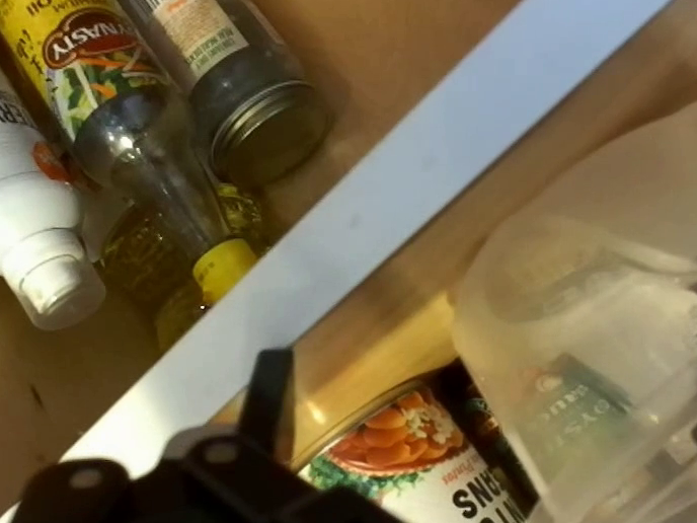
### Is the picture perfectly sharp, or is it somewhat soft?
The picture is somewhat soft, with fine details a little blurred.

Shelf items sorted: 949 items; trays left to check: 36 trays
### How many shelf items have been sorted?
949 items have been sorted.

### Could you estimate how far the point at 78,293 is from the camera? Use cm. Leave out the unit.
31.9

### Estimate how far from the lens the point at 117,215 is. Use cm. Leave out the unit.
38.7

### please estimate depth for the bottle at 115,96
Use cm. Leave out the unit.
35.6

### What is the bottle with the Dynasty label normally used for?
It normally holds oil for cooking or flavouring food.

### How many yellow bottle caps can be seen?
One yellow bottle cap can be seen.

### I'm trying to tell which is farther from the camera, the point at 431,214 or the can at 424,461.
can at 424,461

